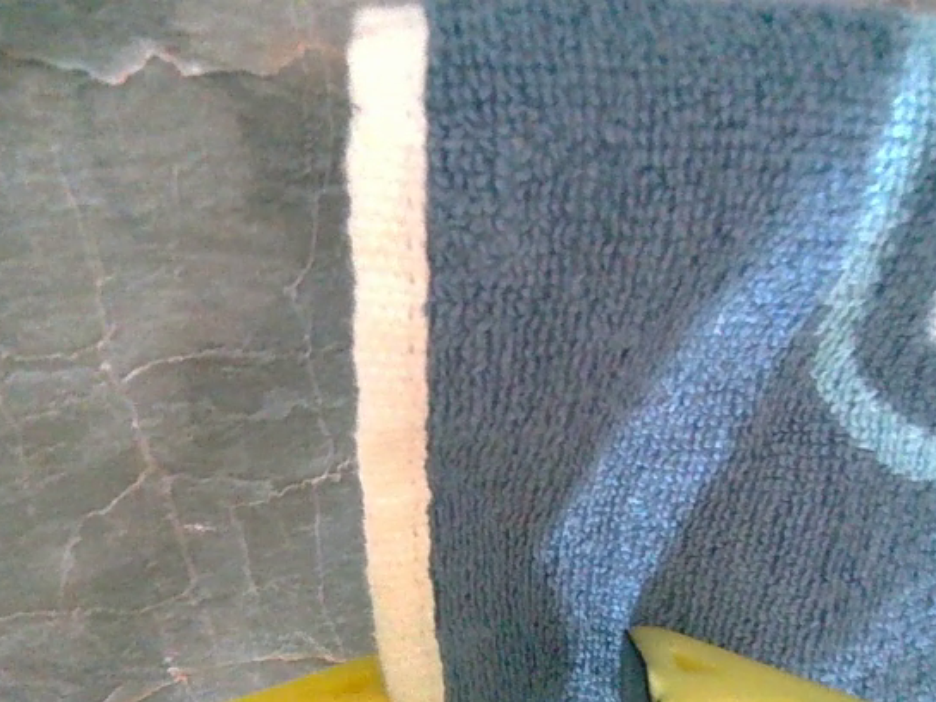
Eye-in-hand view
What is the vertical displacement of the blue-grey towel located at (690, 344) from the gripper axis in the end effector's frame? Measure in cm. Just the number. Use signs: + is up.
4.3
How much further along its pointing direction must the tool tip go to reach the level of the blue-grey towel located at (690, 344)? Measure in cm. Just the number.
1.0
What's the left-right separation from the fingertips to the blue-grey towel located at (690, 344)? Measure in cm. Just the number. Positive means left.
-2.1
